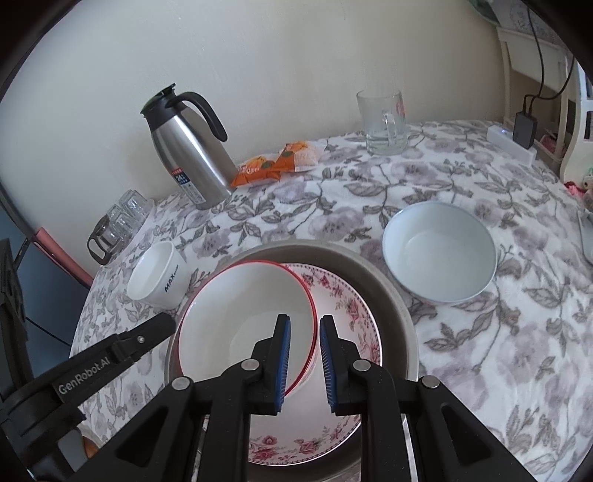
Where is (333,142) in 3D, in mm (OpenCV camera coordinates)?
(70, -260, 445)

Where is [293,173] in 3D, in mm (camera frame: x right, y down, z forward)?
(-13, -165, 404)

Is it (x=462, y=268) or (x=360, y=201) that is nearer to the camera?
(x=462, y=268)

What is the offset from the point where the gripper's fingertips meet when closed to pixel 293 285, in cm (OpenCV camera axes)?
(-0.6, -2.0, 3.0)

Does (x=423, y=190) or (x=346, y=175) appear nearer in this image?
(x=423, y=190)

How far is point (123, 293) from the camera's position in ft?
1.33

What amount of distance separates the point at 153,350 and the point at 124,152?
0.61 meters

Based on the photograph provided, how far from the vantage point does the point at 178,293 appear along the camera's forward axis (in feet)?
1.03

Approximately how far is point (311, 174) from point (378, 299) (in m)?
0.28

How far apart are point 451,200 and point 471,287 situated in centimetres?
14.1

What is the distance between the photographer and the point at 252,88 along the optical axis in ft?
1.31

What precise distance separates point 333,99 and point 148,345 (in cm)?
55.1

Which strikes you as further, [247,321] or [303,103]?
[303,103]

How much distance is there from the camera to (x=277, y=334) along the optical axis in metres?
0.10

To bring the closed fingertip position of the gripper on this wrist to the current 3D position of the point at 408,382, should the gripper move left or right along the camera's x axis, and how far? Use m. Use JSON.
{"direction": "right", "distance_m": 0.040}

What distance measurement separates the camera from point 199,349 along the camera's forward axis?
164 mm

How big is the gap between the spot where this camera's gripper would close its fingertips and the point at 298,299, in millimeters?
31

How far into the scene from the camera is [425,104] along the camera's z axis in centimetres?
39.2

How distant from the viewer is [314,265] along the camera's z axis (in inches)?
8.36

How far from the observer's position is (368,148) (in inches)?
15.03

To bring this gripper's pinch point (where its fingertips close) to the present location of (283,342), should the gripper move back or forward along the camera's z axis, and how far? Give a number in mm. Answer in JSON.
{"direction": "back", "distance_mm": 34}

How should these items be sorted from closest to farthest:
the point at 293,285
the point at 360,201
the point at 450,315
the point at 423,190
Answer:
1. the point at 293,285
2. the point at 450,315
3. the point at 423,190
4. the point at 360,201

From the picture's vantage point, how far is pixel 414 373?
12.6 centimetres

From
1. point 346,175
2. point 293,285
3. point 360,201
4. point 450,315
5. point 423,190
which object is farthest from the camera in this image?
point 346,175

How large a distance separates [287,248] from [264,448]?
0.617 feet

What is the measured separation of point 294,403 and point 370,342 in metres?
0.08

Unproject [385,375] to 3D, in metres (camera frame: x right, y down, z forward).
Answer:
(0.030, 0.041, 0.071)
